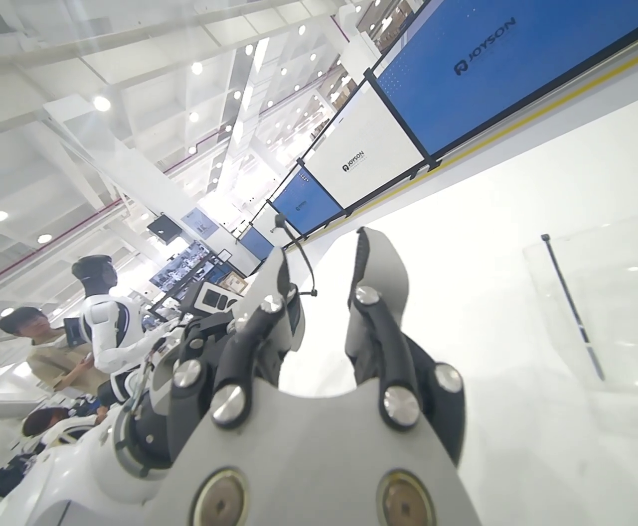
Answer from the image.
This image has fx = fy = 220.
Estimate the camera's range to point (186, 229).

3.90 metres

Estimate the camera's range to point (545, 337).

0.17 metres

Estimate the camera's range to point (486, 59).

1.56 metres

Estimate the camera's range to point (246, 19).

3.83 metres

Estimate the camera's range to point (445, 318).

0.25 metres

